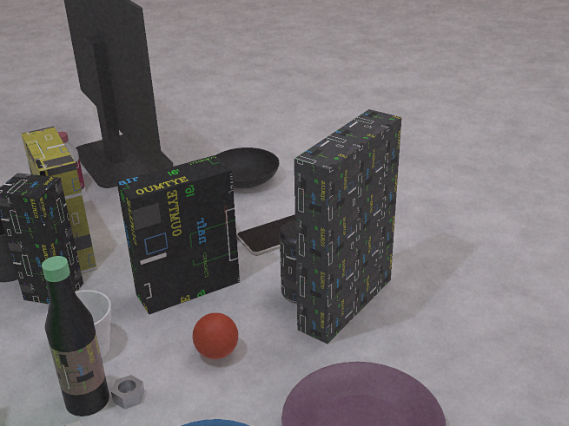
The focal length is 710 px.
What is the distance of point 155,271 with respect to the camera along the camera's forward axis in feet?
3.567

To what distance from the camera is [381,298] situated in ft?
3.750

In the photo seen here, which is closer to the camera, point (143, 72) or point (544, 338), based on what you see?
point (544, 338)

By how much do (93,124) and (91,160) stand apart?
222 mm

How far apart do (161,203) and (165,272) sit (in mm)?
124

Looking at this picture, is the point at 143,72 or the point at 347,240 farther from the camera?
the point at 143,72

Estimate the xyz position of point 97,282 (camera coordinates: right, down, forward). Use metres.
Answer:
(-0.317, 0.118, 1.195)

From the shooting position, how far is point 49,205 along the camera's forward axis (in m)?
1.062

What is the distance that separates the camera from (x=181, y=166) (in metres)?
1.088

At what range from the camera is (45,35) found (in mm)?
2384

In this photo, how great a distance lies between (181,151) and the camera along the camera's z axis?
160.9 cm

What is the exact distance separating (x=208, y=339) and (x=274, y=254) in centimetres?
29.5

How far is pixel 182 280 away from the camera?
1122 mm

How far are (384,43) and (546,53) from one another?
47.1cm

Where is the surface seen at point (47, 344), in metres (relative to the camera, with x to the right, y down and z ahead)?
(-0.360, 0.199, 1.067)

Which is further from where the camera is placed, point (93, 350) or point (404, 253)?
point (404, 253)

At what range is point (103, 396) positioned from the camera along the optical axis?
950 mm
